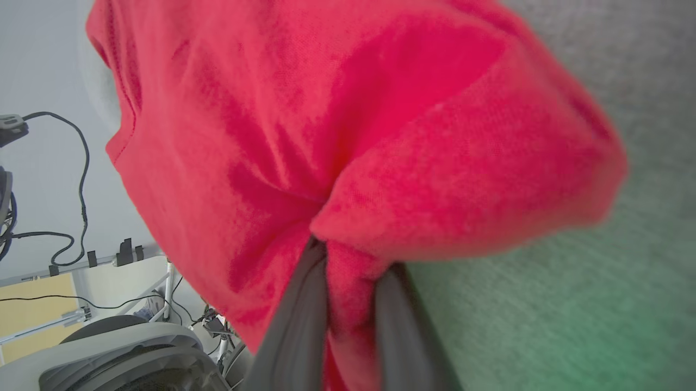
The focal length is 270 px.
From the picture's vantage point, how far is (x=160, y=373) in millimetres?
285

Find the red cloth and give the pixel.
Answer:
(326, 136)
